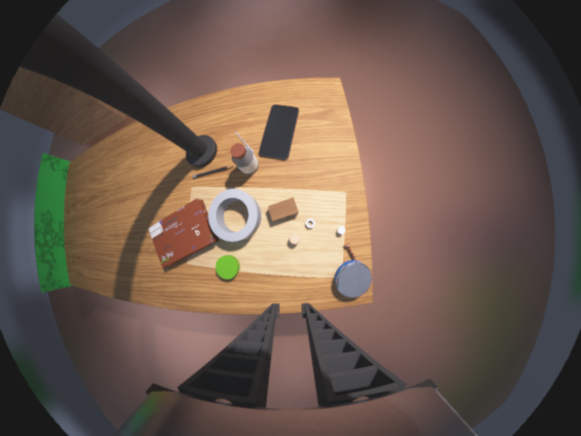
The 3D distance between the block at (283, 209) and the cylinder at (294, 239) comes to 6.9 cm.
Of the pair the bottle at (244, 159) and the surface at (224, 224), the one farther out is the surface at (224, 224).
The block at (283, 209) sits 41.9 cm from the camera.
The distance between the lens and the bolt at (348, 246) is 42.7 cm.
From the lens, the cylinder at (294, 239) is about 41.8 cm away.
